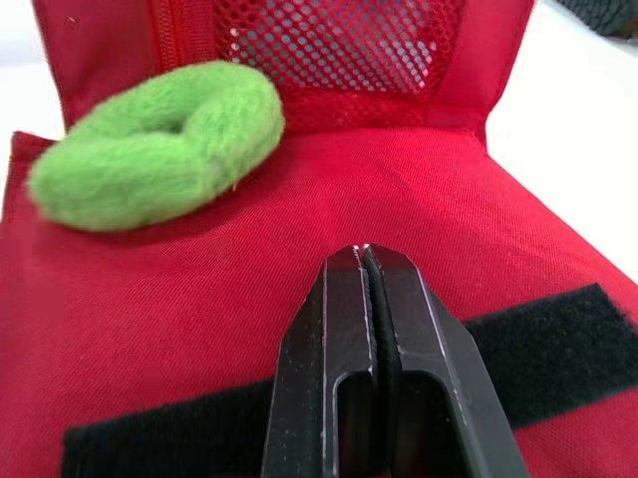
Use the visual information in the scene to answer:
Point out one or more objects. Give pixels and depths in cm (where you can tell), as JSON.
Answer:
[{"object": "mesh pocket", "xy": [339, 41]}, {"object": "black velcro strip", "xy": [558, 328], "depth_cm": 8.9}]

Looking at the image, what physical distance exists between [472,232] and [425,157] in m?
0.04

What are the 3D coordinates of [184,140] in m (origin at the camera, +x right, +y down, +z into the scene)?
(-0.034, -0.025, 0.099)

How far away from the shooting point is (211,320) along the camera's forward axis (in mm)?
89

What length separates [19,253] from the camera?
0.10 m

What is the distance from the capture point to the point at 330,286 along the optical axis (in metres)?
0.07

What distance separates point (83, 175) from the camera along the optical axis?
0.297ft

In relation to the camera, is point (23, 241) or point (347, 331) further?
point (23, 241)

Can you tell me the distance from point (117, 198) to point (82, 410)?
48mm

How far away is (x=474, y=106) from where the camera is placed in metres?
0.15

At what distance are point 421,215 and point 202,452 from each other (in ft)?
0.28

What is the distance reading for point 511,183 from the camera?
0.13 metres

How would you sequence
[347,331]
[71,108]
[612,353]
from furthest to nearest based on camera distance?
[71,108], [612,353], [347,331]

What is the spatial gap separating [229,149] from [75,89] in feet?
0.18

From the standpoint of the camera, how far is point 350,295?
7.0 cm

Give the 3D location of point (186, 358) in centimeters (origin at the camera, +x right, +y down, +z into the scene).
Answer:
(-2.9, 2.6, 8.3)

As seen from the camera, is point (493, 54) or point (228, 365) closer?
point (228, 365)

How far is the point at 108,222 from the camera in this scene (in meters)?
0.10
